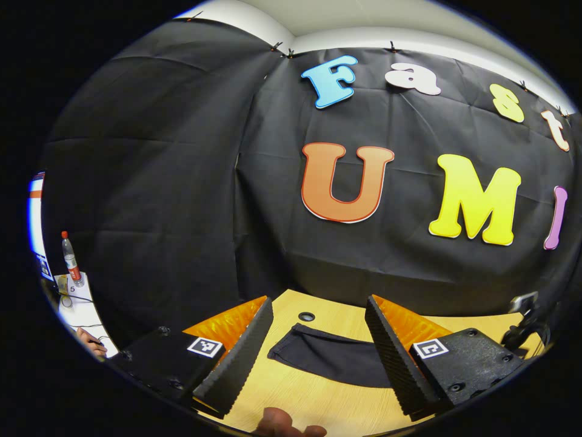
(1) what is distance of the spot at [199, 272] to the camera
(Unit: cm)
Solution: about 72.4 cm
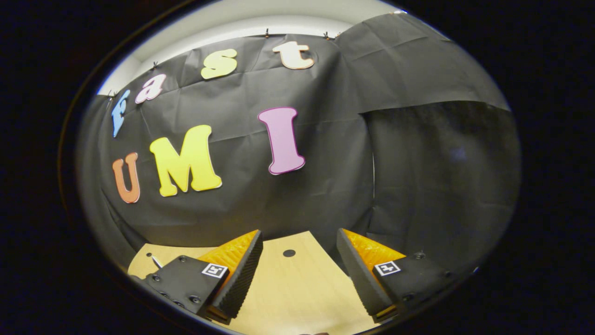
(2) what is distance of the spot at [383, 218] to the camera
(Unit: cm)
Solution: about 76.5 cm
